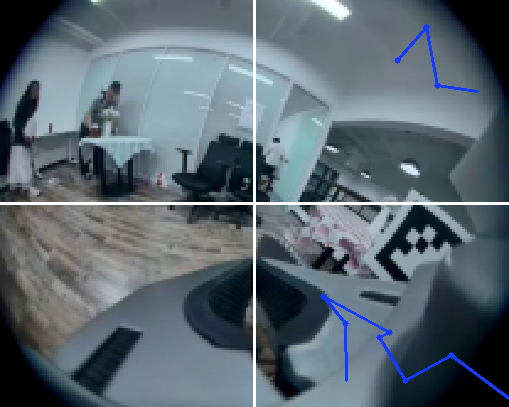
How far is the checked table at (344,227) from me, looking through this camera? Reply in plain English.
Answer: It's 61 cm away.
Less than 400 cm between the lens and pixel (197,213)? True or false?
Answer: true
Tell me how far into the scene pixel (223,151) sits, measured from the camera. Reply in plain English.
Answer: It's about 161 cm away.
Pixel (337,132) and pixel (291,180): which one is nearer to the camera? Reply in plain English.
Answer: Pixel (291,180).
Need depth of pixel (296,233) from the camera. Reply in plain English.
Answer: The depth is 188 cm.
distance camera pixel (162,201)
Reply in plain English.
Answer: I'd estimate 144 cm.
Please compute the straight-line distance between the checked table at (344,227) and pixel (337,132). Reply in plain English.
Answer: It's about 576 cm.
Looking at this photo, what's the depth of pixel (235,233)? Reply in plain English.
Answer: About 141 cm from the camera.
